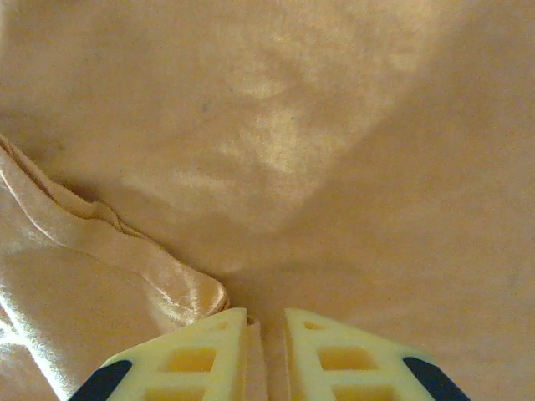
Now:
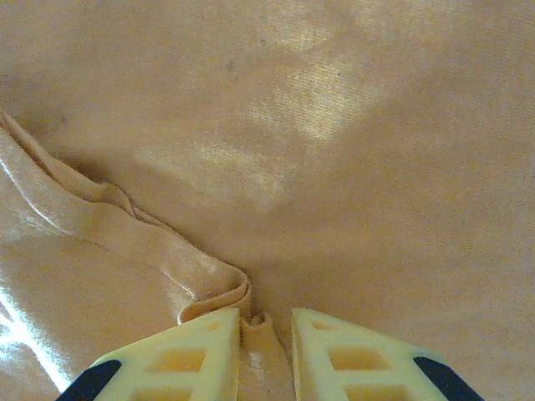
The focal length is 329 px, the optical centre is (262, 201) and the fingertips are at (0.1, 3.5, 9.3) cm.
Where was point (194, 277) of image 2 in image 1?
[169, 282]
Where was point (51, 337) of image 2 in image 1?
[45, 336]
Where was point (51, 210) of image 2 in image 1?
[50, 226]
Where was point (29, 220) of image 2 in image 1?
[30, 234]
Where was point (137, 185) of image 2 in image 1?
[124, 205]
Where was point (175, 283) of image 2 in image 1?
[154, 288]
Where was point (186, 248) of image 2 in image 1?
[165, 257]
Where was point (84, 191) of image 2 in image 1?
[79, 210]
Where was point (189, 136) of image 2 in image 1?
[169, 164]
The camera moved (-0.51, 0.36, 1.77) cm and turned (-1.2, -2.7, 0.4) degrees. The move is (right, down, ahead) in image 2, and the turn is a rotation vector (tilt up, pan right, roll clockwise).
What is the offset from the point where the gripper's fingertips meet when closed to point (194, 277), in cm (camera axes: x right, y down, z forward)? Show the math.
Same point in image 1: (169, 282)
Lens distortion: small
With the camera's turn undone = (169, 282) rotated by (1.2, 2.7, -0.4) degrees = (186, 274)
Shift in x = 186 − 194 = -8 px, too small to triangulate
Depth by eye ≈ 9.6 cm
Right of the camera = (x − centre x) × depth / focal length = (194 − 262) × 9.6 / 329 = -2.0 cm
Down from the camera = (y − centre y) × depth / focal length = (277 − 201) × 9.6 / 329 = 2.2 cm
From the fingertips = (right, down, depth) − fingertips = (-2.0, 2.2, 9.6) − (0.1, 3.5, 9.3) = (-2.1, -1.3, 0.3) cm
Is that point where the fingertips would close? maybe
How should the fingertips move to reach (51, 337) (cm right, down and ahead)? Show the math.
Same point in image 1: (45, 336)
Lens distortion: small
With the camera's turn undone = (45, 336) rotated by (1.2, 2.7, -0.4) degrees = (69, 326)
Shift in x = 69 − 51 = 18 px
Pixels from centre = 69 − 262 = -193 px
Depth = (focal length × move right − pixels from centre × move ahead) / shift = (329 × (-0.51) − (-193) × 1.77) / 18 = (-167.79 − (-341.61)) / 18 = 173.82 / 18 = 9.7 cm
Right of the camera = (x − centre x) × depth / focal length = (51 − 262) × 9.7 / 329 = -6.2 cm
Down from the camera = (y − centre y) × depth / focal length = (337 − 201) × 9.7 / 329 = 4.0 cm
From the fingertips = (right, down, depth) − fingertips = (-6.2, 4.0, 9.7) − (0.1, 3.5, 9.3) = (-6.3, 0.5, 0.4) cm
Is that point where the fingertips would close? no
